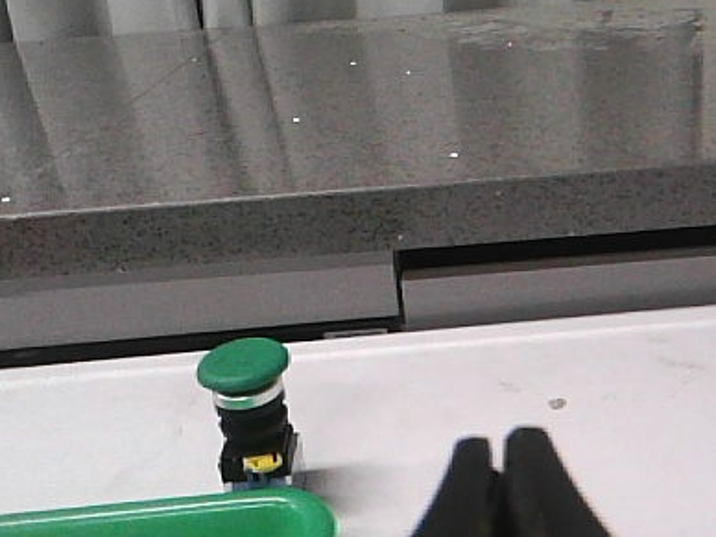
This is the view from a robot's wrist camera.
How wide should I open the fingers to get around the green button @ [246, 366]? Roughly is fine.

4 centimeters

